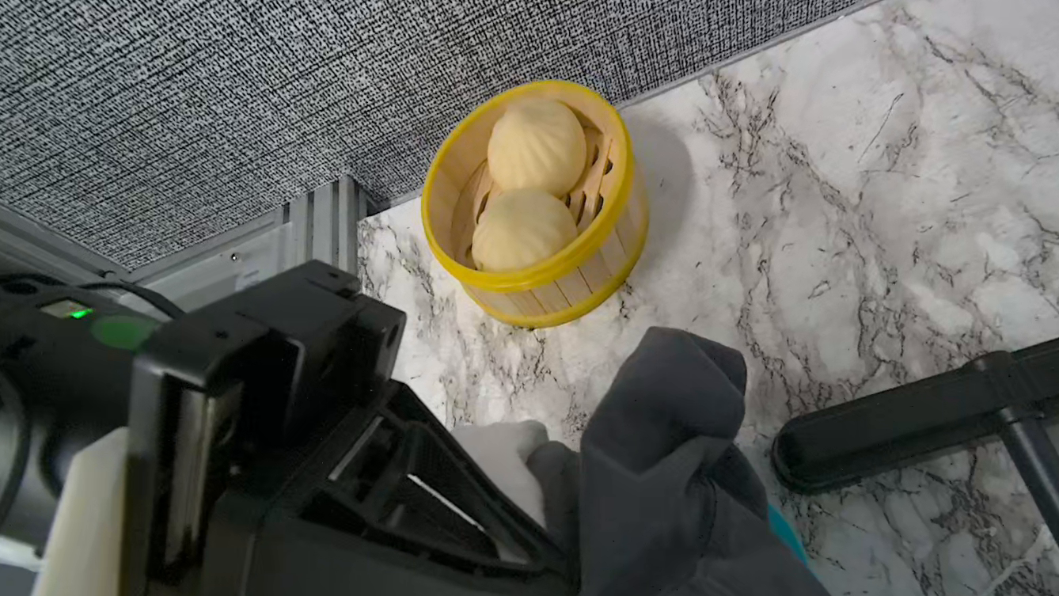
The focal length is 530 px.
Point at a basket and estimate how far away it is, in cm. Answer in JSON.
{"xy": [559, 288], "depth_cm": 36.4}
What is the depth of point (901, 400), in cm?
28.0
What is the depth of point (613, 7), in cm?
44.7
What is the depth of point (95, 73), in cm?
41.3
